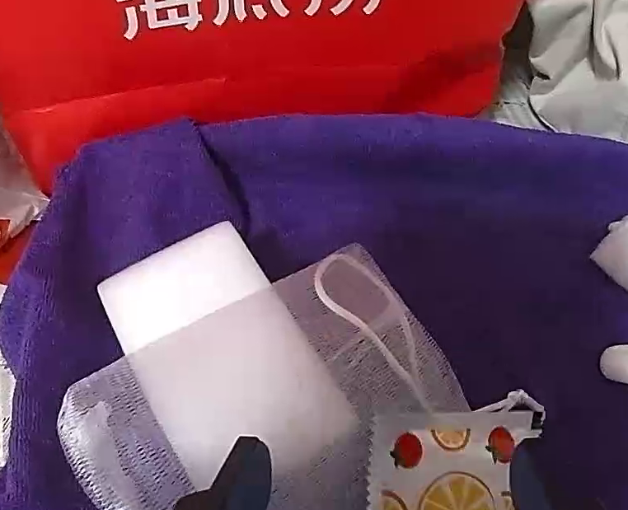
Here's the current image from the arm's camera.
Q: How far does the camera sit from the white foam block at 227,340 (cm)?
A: 14.1 centimeters
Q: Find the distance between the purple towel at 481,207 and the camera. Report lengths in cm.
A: 21.5 centimeters
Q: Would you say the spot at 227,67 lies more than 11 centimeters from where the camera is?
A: yep
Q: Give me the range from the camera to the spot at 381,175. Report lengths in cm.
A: 21.1 centimeters
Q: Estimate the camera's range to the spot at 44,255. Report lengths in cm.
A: 16.1 centimeters
